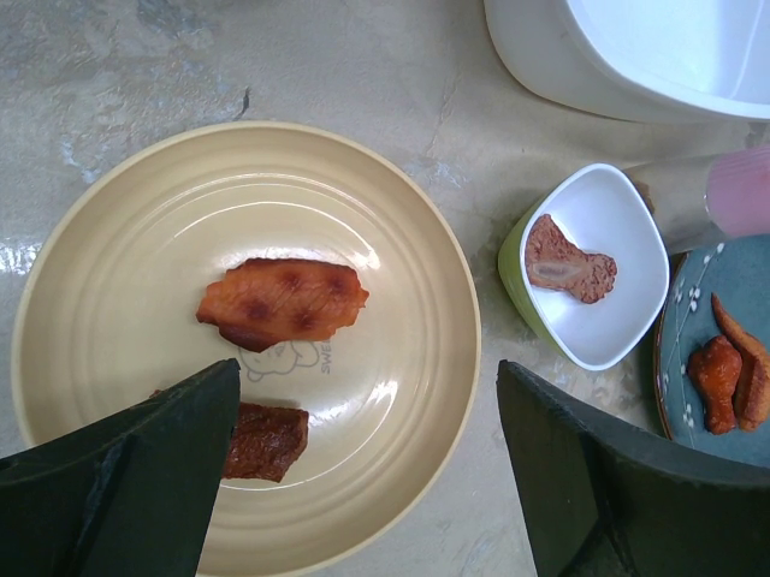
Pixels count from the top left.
What distance is the small bowl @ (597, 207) from the robot's fingertips?
It's 20.6cm.

Along the gripper's pointing direction, would the tan plate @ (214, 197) lie beyond a 20cm advance? Return a boolean.
false

The tan plate, left of the hand or right of it?
Left, judging by the image.

